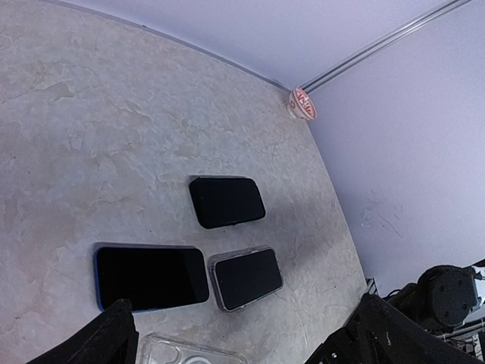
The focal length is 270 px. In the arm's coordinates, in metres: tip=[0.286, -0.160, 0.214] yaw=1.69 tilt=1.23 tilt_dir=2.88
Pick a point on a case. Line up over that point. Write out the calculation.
Case: pixel (159, 349)
Where the gripper would land: (95, 319)
Error right in the image ≈ 0.077 m
Error up in the image ≈ -0.021 m
Image right, in the arm's axes = (cos(yaw), sin(yaw)) = (cos(1.69), sin(1.69)) = (-0.119, 0.993)
Image up, in the arm's axes = (-sin(yaw), cos(yaw)) = (-0.993, -0.119)
Move = error right × image right + error up × image up = 0.077 × (-0.119, 0.993) + (-0.021) × (-0.993, -0.119) = (0.012, 0.079) m
Target = tip + move = (0.286, -0.160) + (0.012, 0.079) = (0.298, -0.081) m
Distance to move = √(0.012² + 0.079²) = 0.080 m
Lined up already (within 0.02 m)? 0.080 ≥ 0.02, so no
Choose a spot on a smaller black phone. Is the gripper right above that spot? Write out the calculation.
Smaller black phone: pixel (224, 201)
Where the gripper would land: (95, 319)
Error right in the image ≈ 0.158 m
Error up in the image ≈ 0.201 m
Image right, in the arm's axes = (cos(yaw), sin(yaw)) = (cos(1.69), sin(1.69)) = (-0.119, 0.993)
Image up, in the arm's axes = (-sin(yaw), cos(yaw)) = (-0.993, -0.119)
Move = error right × image right + error up × image up = 0.158 × (-0.119, 0.993) + 0.201 × (-0.993, -0.119) = (-0.218, 0.133) m
Target = tip + move = (0.286, -0.160) + (-0.218, 0.133) = (0.068, -0.027) m
Distance to move = √((-0.218)² + 0.133²) = 0.255 m
Lined up (within 0.02 m)? 0.255 ≥ 0.02, so no
